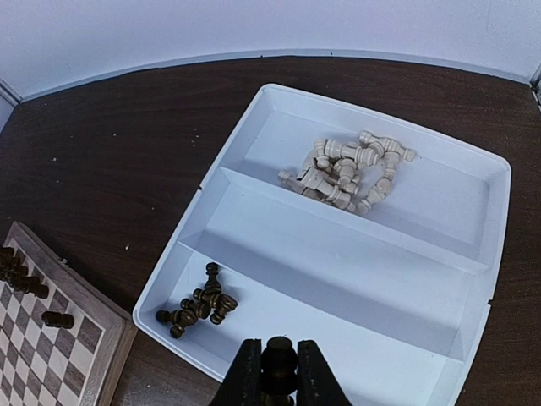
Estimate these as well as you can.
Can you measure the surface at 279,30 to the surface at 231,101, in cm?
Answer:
About 13.1cm
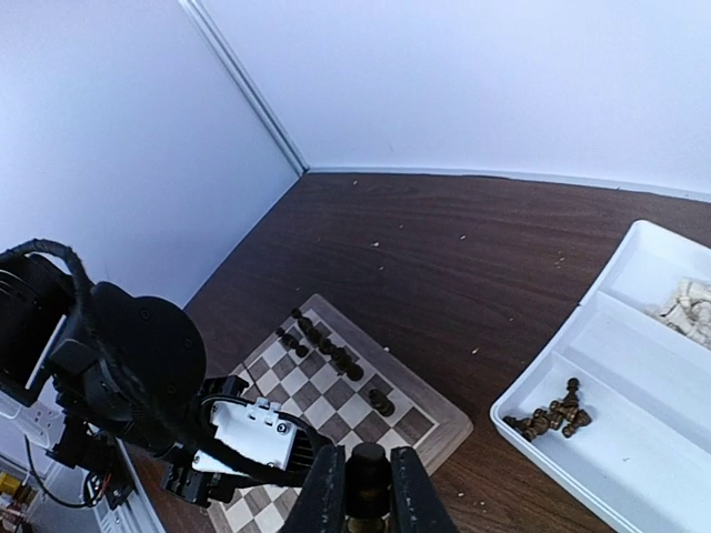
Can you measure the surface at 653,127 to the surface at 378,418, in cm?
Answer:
About 48.0cm
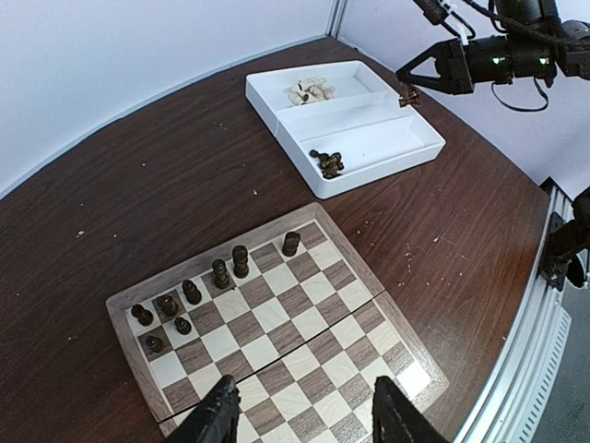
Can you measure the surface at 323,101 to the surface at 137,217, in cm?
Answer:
About 37.4cm
